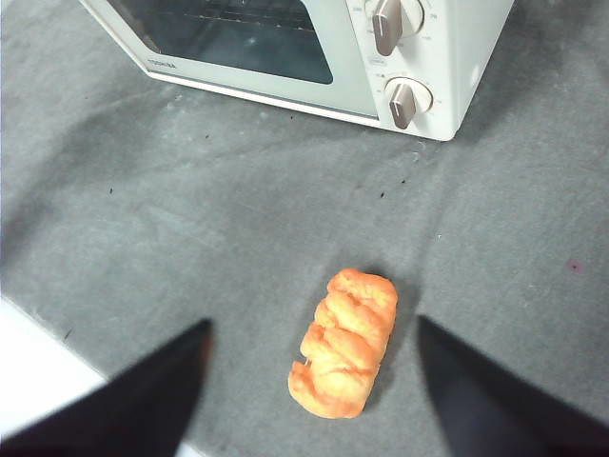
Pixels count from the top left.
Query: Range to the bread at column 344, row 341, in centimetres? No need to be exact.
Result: I'd say 30 centimetres.
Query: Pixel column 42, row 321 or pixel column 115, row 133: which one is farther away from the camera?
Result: The more distant is pixel column 115, row 133.
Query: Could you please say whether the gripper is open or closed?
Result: It is open.
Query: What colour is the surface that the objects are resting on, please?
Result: Dark grey.
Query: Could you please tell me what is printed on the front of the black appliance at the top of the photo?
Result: The appliance is actually white or light grey rather than black, and it has "TOSHIBA" printed on it.
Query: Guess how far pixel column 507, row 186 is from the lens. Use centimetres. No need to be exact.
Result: The camera is 35 centimetres from pixel column 507, row 186.
